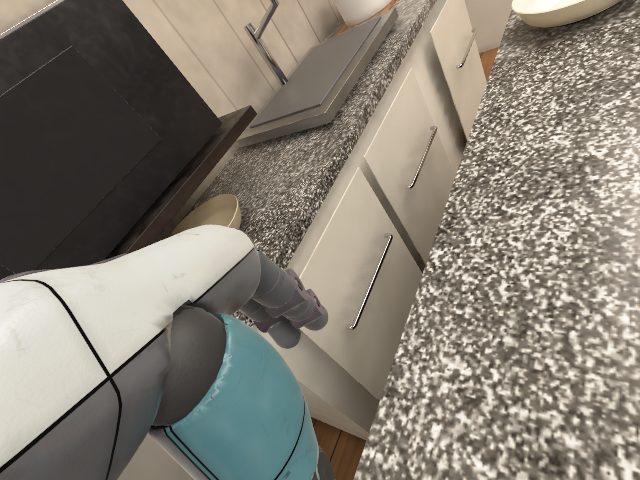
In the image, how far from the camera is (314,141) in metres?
1.06

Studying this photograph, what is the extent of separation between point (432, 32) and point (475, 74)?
489 mm

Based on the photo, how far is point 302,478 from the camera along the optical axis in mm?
102

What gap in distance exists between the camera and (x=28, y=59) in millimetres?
635

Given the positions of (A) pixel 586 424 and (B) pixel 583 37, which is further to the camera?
(B) pixel 583 37

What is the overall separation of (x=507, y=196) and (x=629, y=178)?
0.448 feet

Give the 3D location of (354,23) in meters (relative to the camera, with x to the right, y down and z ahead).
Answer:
(0.153, -0.957, 1.603)

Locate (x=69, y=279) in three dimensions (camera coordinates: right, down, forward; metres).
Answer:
(-0.052, 0.008, 0.076)

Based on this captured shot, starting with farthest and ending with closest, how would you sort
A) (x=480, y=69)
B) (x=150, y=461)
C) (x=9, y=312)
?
(x=480, y=69) → (x=150, y=461) → (x=9, y=312)

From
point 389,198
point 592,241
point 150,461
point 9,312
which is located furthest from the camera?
point 150,461

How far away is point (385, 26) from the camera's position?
4.260 ft

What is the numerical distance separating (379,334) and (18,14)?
4.106 feet

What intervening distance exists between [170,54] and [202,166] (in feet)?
1.93

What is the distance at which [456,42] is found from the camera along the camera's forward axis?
5.079 ft

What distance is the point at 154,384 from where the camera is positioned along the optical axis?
0.08 metres

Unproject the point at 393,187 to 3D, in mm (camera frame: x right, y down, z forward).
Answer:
(231, -165, 1138)

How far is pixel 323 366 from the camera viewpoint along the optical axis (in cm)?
97.1

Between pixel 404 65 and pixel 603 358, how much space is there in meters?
1.23

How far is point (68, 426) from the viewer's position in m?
0.06

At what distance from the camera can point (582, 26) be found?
2.312 feet

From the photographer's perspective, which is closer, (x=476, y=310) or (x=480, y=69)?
(x=476, y=310)

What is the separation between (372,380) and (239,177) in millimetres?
750

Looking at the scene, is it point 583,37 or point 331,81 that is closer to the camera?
point 583,37
